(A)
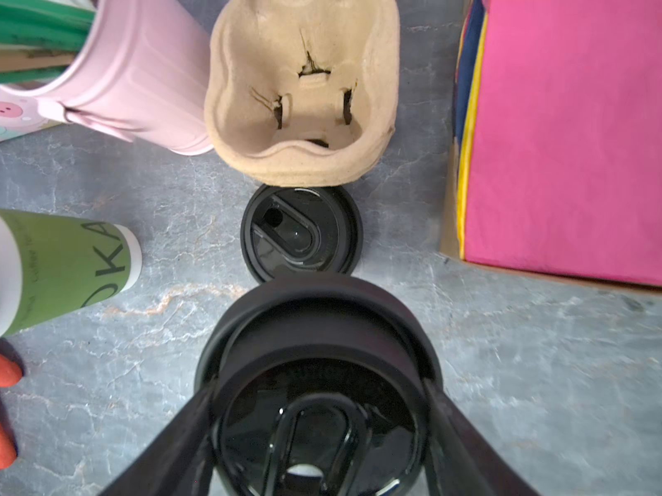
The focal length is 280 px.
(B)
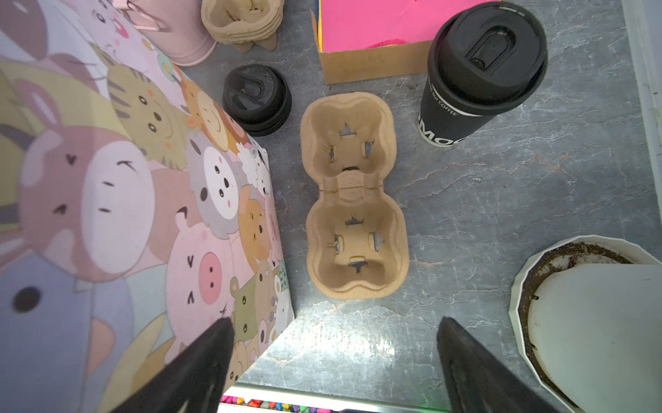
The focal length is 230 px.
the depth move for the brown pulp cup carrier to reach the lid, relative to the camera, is closer
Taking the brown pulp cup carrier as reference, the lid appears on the right side in the photo.
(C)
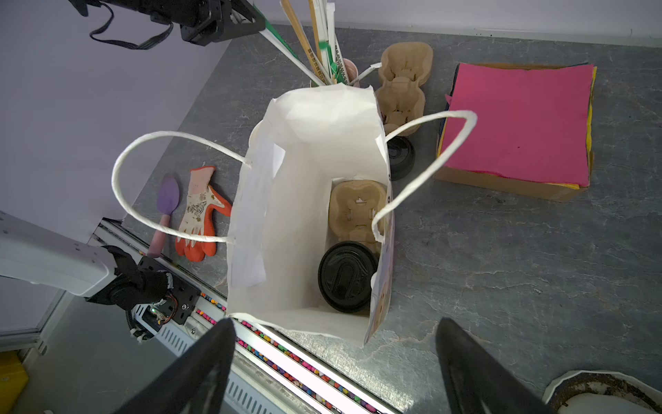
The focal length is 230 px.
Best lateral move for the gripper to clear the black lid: left.
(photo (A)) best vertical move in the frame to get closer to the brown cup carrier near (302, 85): up
